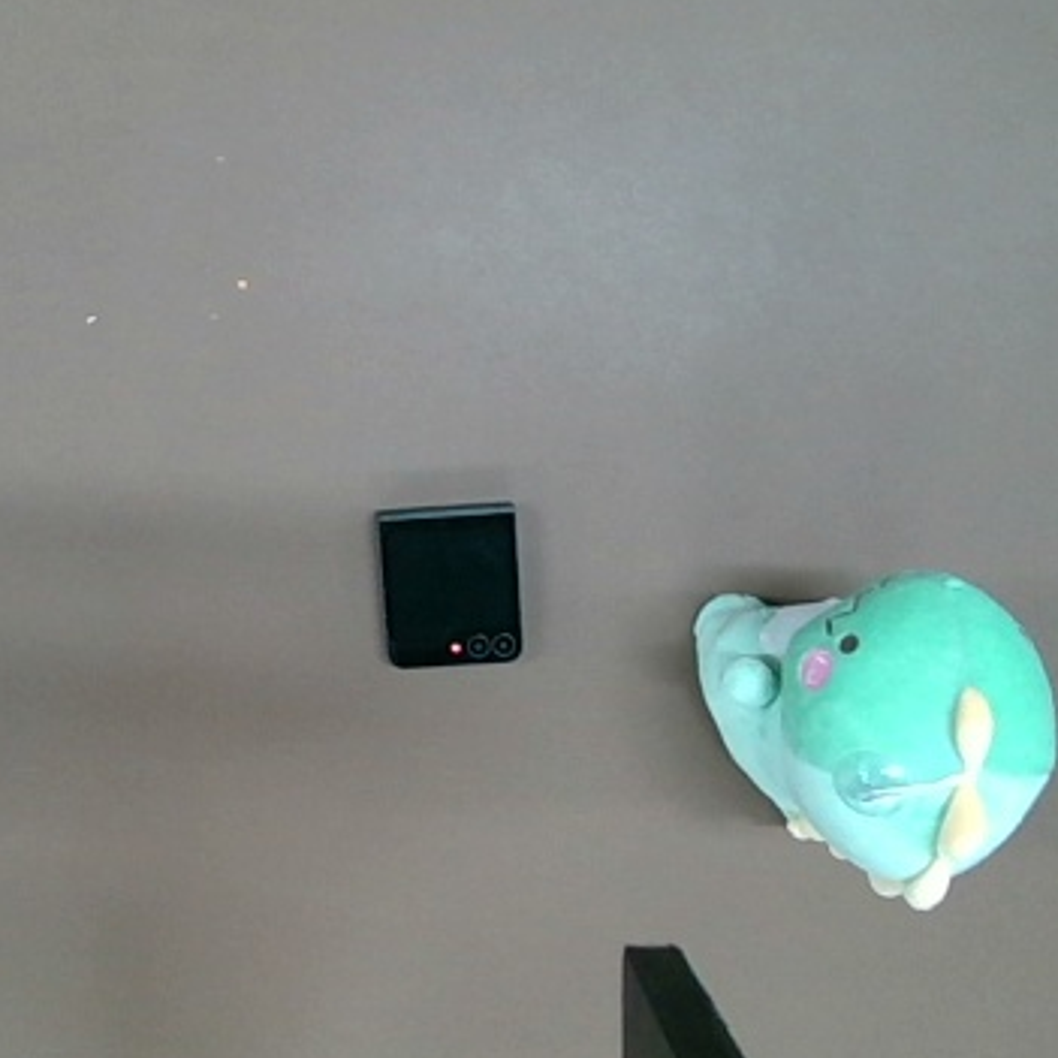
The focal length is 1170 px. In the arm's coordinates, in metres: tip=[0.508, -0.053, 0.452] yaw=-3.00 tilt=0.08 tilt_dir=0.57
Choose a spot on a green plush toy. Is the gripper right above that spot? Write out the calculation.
Green plush toy: at (878, 727)
Going straight down, the gripper lands at: (392, 532)
Error right in the picture ≈ 0.192 m
Error up in the picture ≈ -0.056 m
Picture right, in the arm's axes = (cos(yaw), sin(yaw)) = (cos(-3.00), sin(-3.00)) = (-0.990, -0.141)
Picture up, in the arm's axes = (-sin(yaw), cos(yaw)) = (0.141, -0.990)
Move = error right × picture right + error up × picture up = 0.192 × (-0.990, -0.141) + (-0.056) × (0.141, -0.990) = (-0.198, 0.028) m
Goal = tip + move = (0.508, -0.053) + (-0.198, 0.028) = (0.310, -0.025) m
Length of the move = √((-0.198)² + 0.028²) = 0.200 m
Lined up (within 0.02 m)? 0.200 ≥ 0.02, so no
